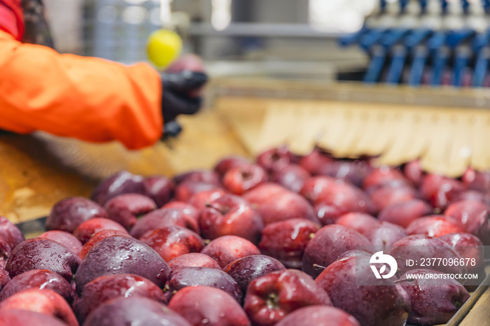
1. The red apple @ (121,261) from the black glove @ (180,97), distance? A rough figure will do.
500mm
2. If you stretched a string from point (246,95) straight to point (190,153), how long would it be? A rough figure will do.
243mm
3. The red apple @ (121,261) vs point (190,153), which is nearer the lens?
The red apple @ (121,261)
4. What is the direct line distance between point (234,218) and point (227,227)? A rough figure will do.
14mm
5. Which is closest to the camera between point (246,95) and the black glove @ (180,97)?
The black glove @ (180,97)
